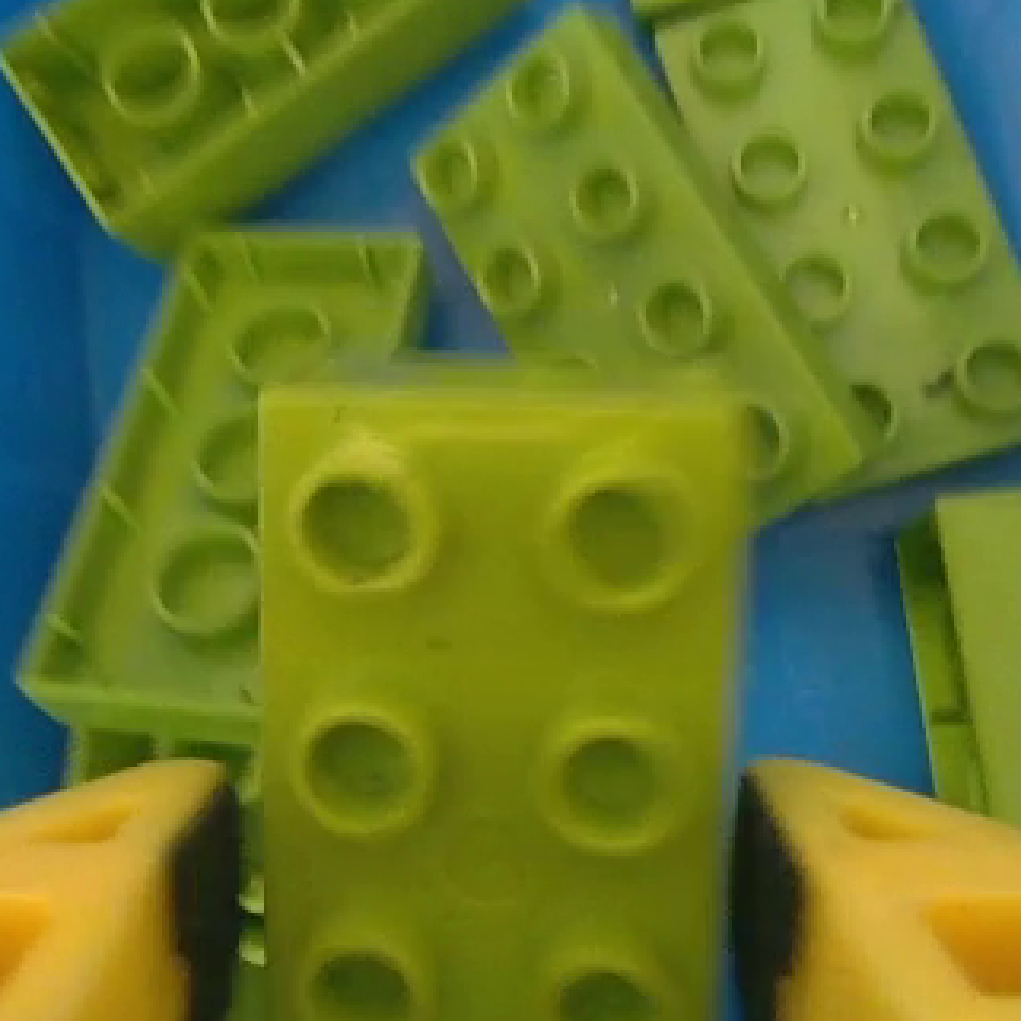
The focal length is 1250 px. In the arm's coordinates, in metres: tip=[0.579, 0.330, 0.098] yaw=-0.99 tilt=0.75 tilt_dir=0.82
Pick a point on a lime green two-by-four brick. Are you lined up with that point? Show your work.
Lime green two-by-four brick: pixel (500, 564)
Spot straight below the gripper: (485, 816)
Error right in the picture ≈ 0.006 m
Error up in the picture ≈ 0.016 m
Picture right, in the arm's axes = (cos(yaw), sin(yaw)) = (cos(-0.99), sin(-0.99)) = (0.549, -0.836)
Picture up, in the arm's axes = (-sin(yaw), cos(yaw)) = (0.836, 0.549)
Move = error right × picture right + error up × picture up = 0.006 × (0.549, -0.836) + 0.016 × (0.836, 0.549) = (0.017, 0.004) m
New position = tip + move = (0.579, 0.330) + (0.017, 0.004) = (0.596, 0.334) m
Length of the move = √(0.017² + 0.004²) = 0.017 m
Lined up (within 0.02 m)? 0.017 < 0.02, so yes
